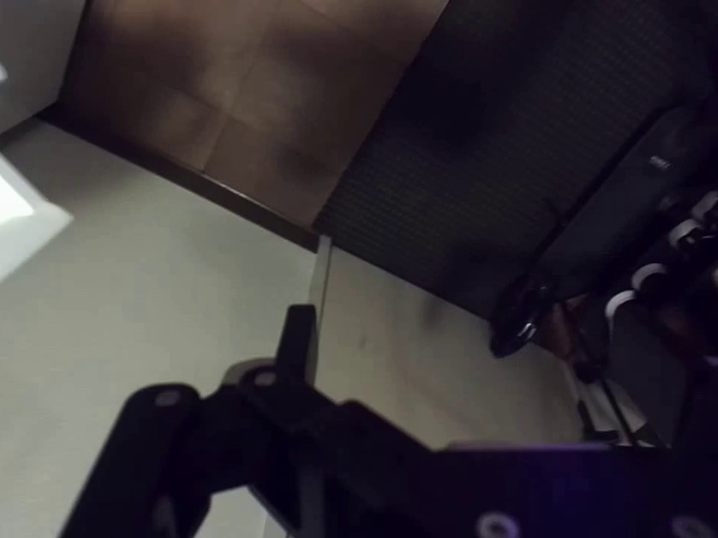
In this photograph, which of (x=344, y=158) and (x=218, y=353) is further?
(x=344, y=158)

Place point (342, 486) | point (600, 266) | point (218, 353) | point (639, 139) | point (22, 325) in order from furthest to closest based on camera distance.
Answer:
point (600, 266), point (639, 139), point (218, 353), point (22, 325), point (342, 486)

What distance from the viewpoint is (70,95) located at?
1488mm

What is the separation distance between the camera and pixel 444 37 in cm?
138.2

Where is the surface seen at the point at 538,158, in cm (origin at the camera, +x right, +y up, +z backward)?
(51.2, 31.6, -156.5)

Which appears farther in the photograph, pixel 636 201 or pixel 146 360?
pixel 636 201

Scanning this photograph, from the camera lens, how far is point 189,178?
1.575 metres

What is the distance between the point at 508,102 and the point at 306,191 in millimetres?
624

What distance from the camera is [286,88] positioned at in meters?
1.466

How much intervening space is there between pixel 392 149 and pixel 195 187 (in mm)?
568

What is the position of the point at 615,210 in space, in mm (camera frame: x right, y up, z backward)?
(756, 173, -1610)

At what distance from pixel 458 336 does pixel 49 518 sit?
1.228 metres

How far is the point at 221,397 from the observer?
118 millimetres

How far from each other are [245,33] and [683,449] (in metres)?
1.479

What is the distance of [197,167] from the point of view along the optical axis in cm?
160.8

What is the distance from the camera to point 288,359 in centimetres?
12.7

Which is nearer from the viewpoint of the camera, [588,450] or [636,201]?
[588,450]

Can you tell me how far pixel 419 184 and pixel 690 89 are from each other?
2.465 feet

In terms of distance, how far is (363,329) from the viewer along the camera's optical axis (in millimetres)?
1498

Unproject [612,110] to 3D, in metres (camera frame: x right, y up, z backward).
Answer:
(0.685, 0.430, -1.477)

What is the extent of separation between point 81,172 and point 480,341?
49.39 inches

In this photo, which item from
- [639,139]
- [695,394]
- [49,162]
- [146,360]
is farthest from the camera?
[639,139]

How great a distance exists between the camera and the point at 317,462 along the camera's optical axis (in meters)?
0.093
